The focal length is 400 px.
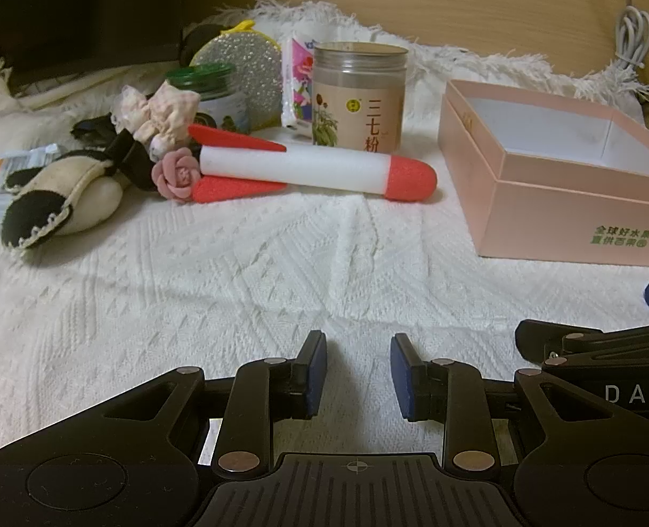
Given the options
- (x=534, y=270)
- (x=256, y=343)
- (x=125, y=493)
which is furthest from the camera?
(x=534, y=270)

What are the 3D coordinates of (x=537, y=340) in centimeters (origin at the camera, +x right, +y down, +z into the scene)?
(9.3, 3.5, 15.4)

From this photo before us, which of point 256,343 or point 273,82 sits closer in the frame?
point 256,343

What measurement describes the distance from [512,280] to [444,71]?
11.03 inches

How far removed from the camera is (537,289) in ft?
0.663

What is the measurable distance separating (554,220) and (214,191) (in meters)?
0.231

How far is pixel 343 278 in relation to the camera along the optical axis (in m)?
0.215

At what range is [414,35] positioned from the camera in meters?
0.392

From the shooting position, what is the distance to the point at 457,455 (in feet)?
0.203

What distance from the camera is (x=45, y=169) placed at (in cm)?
23.6

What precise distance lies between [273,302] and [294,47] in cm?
28.0

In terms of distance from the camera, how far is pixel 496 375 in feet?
0.525

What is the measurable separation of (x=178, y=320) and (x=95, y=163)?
14.7cm

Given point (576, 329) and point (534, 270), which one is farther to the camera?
point (534, 270)

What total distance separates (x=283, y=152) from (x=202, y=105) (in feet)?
0.315

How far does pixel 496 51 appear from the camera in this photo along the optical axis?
374 millimetres

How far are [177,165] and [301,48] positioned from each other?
0.182 m

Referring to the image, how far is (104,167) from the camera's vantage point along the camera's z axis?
0.831ft

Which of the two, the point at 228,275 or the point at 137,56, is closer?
the point at 228,275

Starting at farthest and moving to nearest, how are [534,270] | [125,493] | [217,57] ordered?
[217,57] → [534,270] → [125,493]

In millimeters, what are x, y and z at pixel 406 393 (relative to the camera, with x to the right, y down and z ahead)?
(23, 37, 106)

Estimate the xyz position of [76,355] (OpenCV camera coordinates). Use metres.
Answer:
(-0.126, 0.047, 0.168)

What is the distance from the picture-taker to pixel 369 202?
279 millimetres
